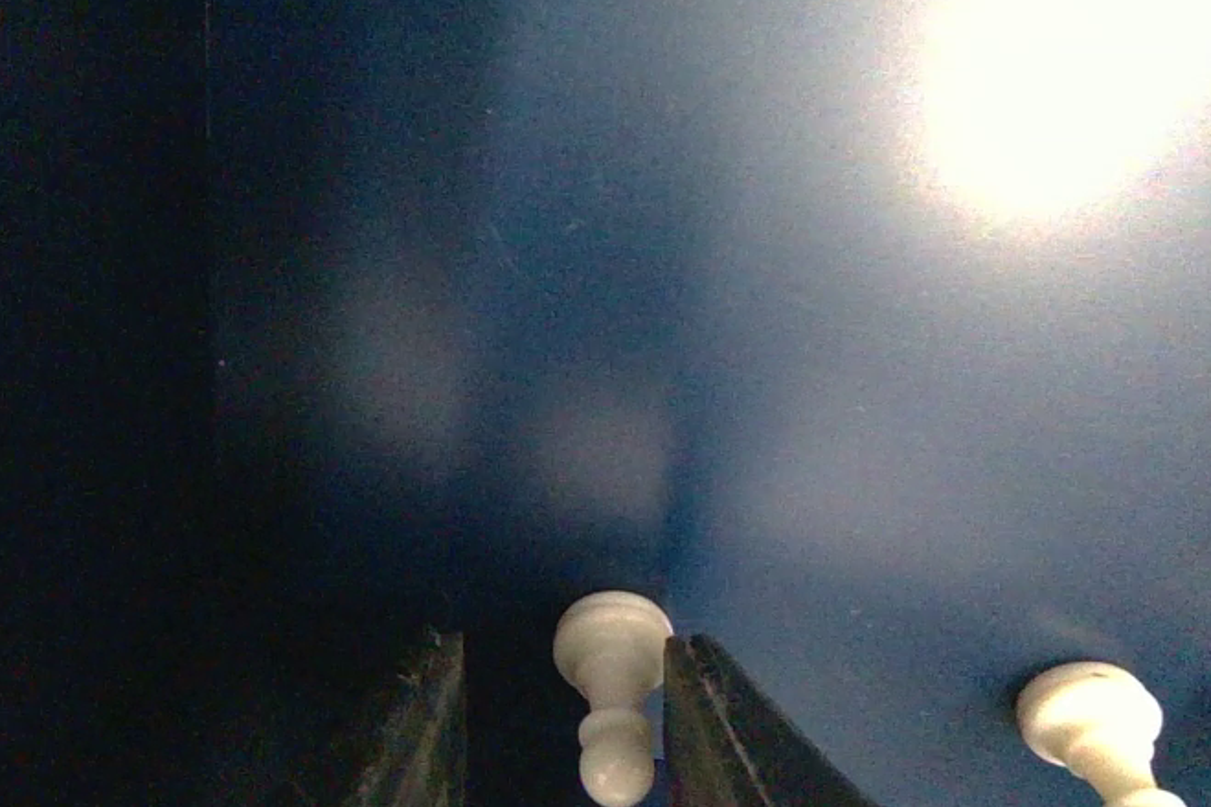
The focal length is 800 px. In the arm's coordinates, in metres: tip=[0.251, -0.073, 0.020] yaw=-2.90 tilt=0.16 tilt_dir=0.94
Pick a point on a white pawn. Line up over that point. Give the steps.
White pawn: pixel (611, 631)
Spot straight below the gripper: (565, 656)
Gap right in the image ≈ 0.006 m
Gap up in the image ≈ 0.002 m
Image right, in the arm's axes = (cos(yaw), sin(yaw)) = (cos(-2.90), sin(-2.90)) = (-0.971, -0.239)
Image up, in the arm's axes = (-sin(yaw), cos(yaw)) = (0.239, -0.971)
Move = gap right * image right + gap up * image up = 0.006 * (-0.971, -0.239) + 0.002 * (0.239, -0.971) = (-0.005, -0.003) m
New position = tip + move = (0.251, -0.073) + (-0.005, -0.003) = (0.246, -0.076) m
Distance to move = sqrt((-0.005)^2 + (-0.003)^2) = 0.006 m
Lined up before moving (within 0.02 m)? 0.006 < 0.02, so yes
